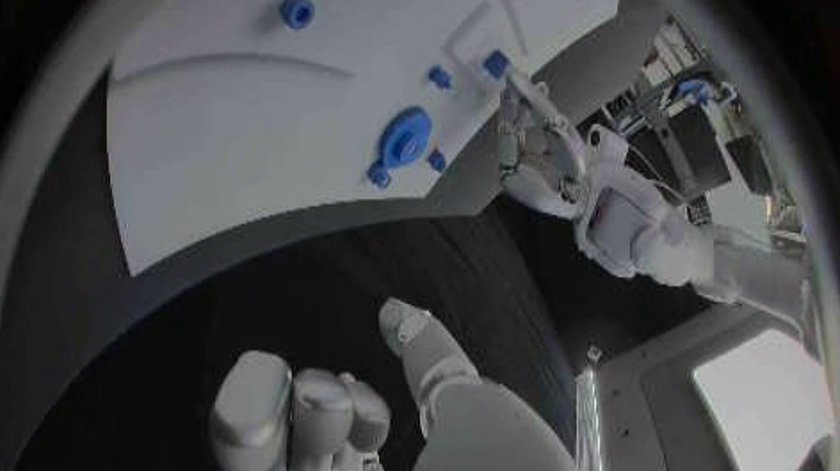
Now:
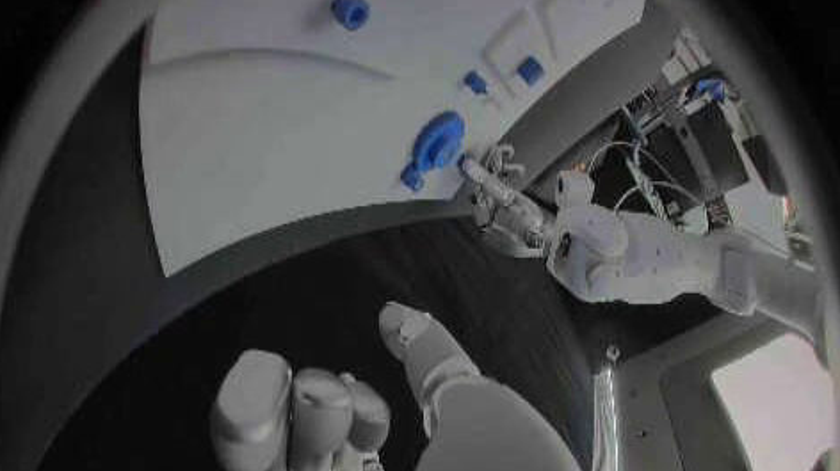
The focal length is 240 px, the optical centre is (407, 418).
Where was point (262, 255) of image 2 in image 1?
[228, 253]
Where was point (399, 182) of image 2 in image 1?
[365, 179]
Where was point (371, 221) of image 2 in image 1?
[339, 219]
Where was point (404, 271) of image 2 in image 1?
[383, 272]
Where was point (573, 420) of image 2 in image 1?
[555, 419]
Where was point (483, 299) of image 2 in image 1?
[463, 300]
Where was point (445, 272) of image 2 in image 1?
[425, 274]
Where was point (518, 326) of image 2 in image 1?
[499, 327]
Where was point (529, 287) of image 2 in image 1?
[510, 288]
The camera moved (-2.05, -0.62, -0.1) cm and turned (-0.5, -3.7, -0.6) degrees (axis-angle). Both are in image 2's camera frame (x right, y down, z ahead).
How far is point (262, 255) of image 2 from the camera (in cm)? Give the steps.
In image 1: (228, 253)
Lens distortion: too large to triangulate
Estimated depth ≈ 17.0 cm
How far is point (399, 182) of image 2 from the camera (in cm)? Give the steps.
In image 1: (365, 179)
Lens distortion: too large to triangulate
Estimated depth ≈ 21.2 cm
